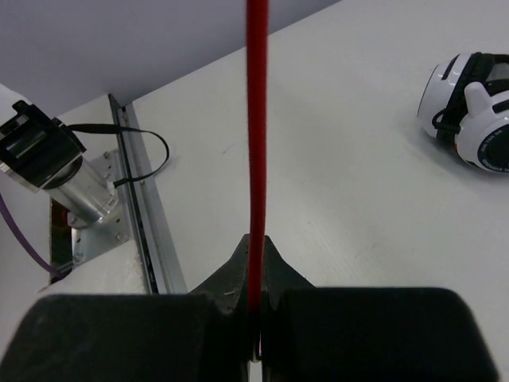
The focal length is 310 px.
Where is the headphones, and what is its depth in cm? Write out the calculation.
Pixel: (464, 107)
Endpoints: (463, 54), (463, 159)
Size in the image = 159 - 54 = 105 px
Physical size: about 11.4 cm
Depth = focal length * physical size / size in the image = 310 * 11.4 / 105 = 33.7 cm
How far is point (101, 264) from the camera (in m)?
0.401
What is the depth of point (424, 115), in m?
0.361
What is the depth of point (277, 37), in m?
0.640
